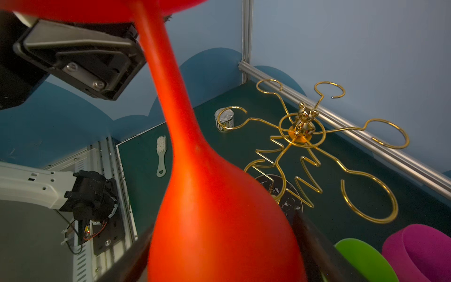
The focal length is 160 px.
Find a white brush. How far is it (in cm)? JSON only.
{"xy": [162, 139], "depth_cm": 63.0}
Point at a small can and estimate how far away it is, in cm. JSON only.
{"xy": [226, 119], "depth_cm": 61.2}
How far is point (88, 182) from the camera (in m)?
0.386
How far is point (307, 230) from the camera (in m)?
0.076
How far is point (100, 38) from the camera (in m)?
0.113
